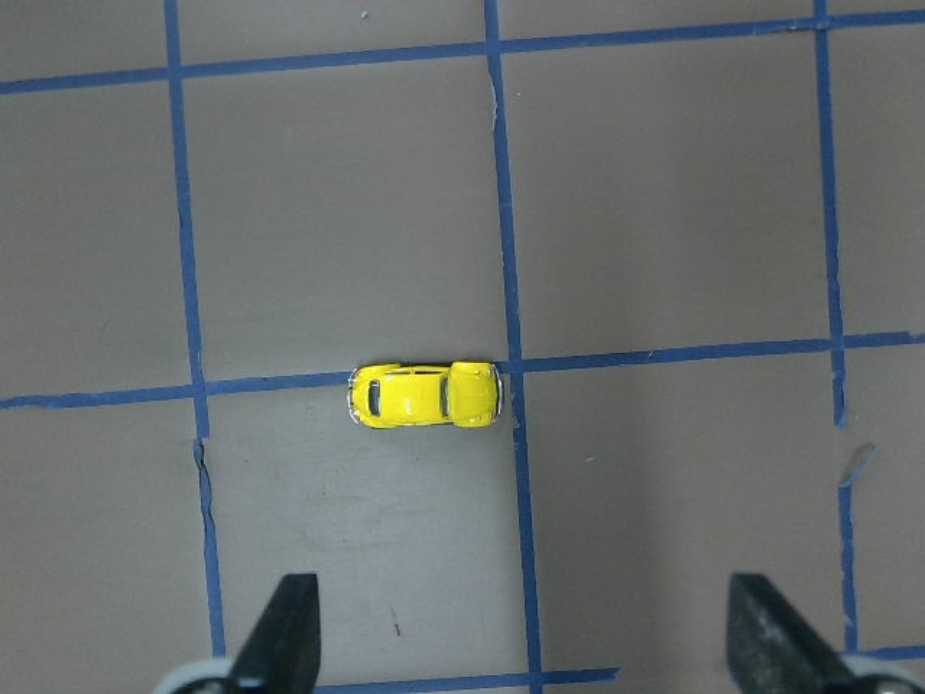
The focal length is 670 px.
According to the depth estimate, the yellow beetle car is 47 centimetres from the camera.
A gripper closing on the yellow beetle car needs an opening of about 4 centimetres.
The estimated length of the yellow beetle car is 11 centimetres.
